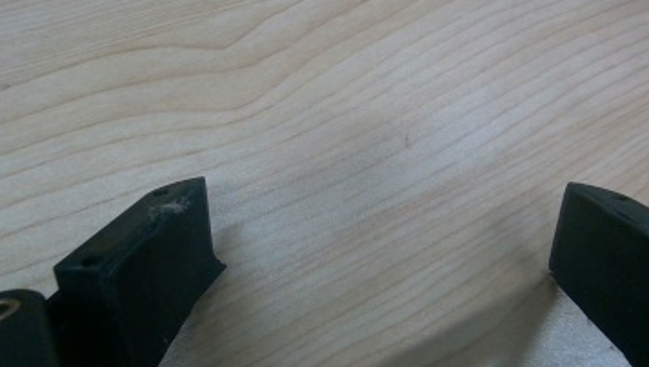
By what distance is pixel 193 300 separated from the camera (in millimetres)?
82

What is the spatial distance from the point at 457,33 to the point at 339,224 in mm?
80

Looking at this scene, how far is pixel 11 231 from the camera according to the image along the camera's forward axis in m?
0.106

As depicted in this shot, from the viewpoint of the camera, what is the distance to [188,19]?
0.137 m

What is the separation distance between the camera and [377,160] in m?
0.113

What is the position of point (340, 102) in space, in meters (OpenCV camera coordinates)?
(0.005, -0.025, 0.122)

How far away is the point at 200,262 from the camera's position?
0.085 meters

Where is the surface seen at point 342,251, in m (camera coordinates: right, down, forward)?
(0.005, 0.018, 0.102)

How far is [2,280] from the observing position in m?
0.101

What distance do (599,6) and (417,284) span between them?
125mm

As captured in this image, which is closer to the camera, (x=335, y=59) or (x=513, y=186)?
(x=513, y=186)

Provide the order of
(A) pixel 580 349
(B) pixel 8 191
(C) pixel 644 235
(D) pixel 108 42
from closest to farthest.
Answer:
(C) pixel 644 235 < (A) pixel 580 349 < (B) pixel 8 191 < (D) pixel 108 42

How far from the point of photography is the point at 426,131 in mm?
117

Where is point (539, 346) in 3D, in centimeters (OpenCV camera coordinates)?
(5.1, 3.9, 9.1)

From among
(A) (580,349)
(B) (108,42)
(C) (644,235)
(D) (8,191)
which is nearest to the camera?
(C) (644,235)

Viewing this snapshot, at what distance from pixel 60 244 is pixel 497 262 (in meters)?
0.113

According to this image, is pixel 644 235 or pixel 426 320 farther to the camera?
pixel 426 320

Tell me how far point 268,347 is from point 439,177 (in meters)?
0.064

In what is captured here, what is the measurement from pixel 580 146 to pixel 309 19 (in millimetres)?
96

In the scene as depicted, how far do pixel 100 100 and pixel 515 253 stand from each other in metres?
0.128

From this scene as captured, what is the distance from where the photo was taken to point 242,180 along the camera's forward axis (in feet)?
0.365

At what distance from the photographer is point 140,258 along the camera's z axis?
0.066 meters

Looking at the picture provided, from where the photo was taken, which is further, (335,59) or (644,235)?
(335,59)
